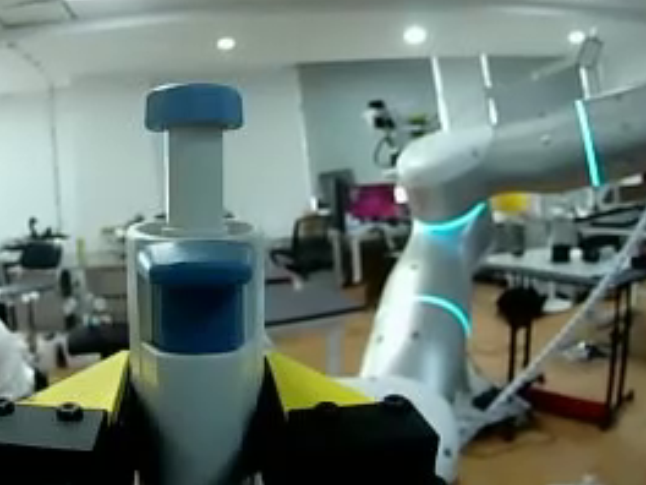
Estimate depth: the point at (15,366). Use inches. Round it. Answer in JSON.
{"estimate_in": 60}
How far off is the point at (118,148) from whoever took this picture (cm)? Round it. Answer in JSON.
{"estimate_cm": 490}
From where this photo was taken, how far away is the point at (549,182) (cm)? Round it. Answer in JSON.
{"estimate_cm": 58}
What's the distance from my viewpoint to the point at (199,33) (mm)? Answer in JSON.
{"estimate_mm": 3901}
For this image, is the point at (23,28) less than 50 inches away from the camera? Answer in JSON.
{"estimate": false}
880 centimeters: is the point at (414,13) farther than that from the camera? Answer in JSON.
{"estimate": false}
